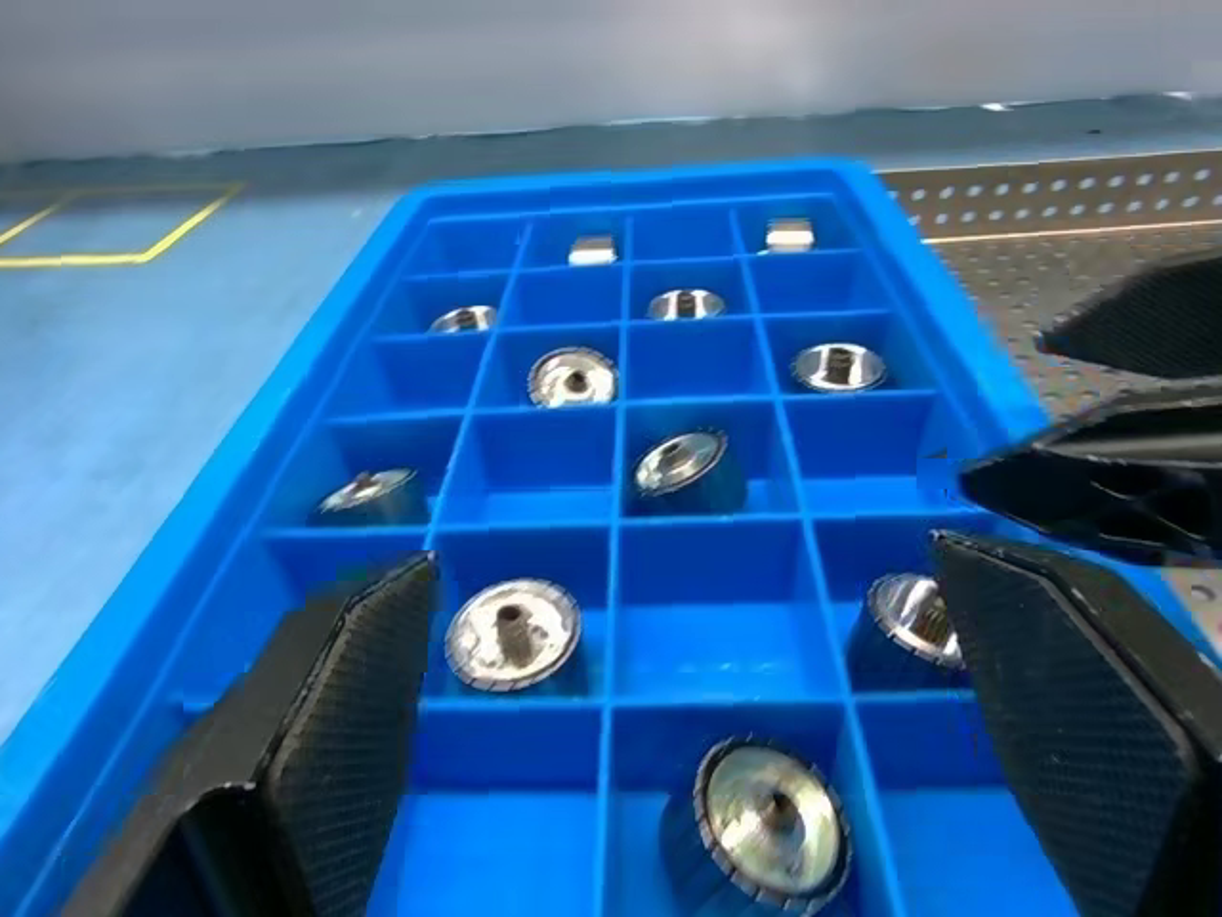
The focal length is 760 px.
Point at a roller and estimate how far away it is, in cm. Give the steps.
Location: (510, 635)
Opposite edges: (445, 636), (579, 636)
Apparent size = 579 - 445 = 134 px
Actual size ≈ 3.4 cm
Depth = focal length * actual size / apparent size = 760 * 3.4 / 134 = 19.3 cm
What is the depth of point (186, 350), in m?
0.380
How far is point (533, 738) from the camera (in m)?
0.166
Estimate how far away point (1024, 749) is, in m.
0.083
